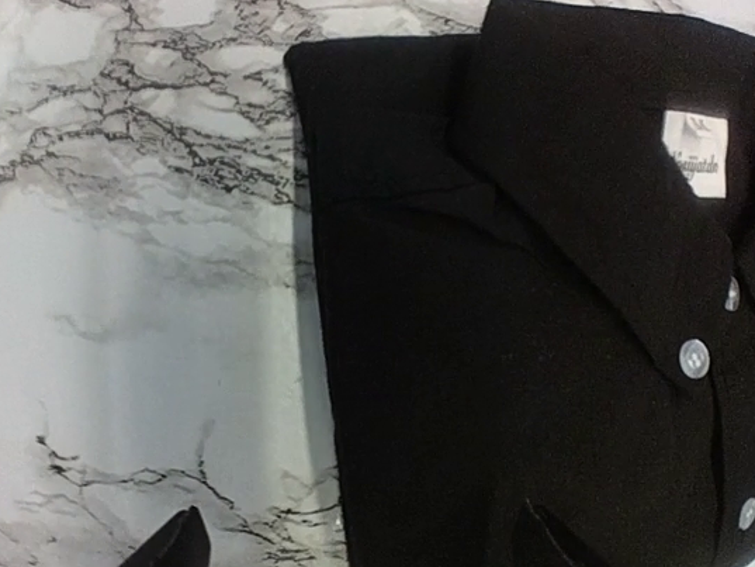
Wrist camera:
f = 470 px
Operator: In a list sorted by decreasing x-coordinate, would an object exactly at the image centre come before or after the black cloth at 523,260?
Robot: after
Operator: Starting from the centre of the picture, which direction leads away from the black cloth at 523,260, left or right?
Robot: left
